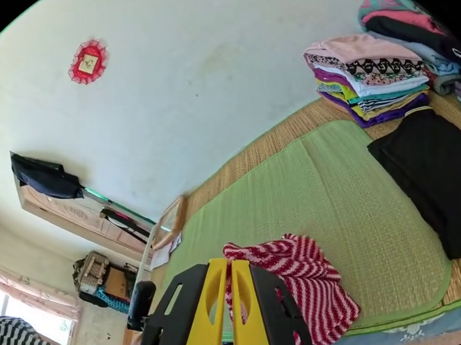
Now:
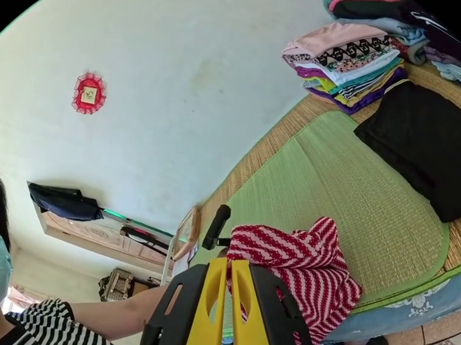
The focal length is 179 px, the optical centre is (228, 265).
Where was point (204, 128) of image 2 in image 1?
[205, 115]
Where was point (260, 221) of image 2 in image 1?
[255, 222]
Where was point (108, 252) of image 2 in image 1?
[85, 234]
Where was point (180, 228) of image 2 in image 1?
[164, 217]
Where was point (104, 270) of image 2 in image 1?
[79, 252]
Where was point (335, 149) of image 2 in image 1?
[345, 160]
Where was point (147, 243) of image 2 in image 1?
[127, 228]
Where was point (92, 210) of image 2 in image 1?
[73, 188]
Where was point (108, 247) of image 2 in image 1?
[86, 228]
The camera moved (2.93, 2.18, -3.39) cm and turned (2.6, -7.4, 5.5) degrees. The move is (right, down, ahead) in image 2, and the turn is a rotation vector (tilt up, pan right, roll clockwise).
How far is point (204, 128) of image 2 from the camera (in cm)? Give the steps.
In image 1: (205, 115)
Lens distortion: too large to triangulate
Depth by eye ≈ 64.3 cm
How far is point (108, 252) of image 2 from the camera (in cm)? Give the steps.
In image 1: (85, 234)
Lens distortion: too large to triangulate
Depth by eye ≈ 166.3 cm
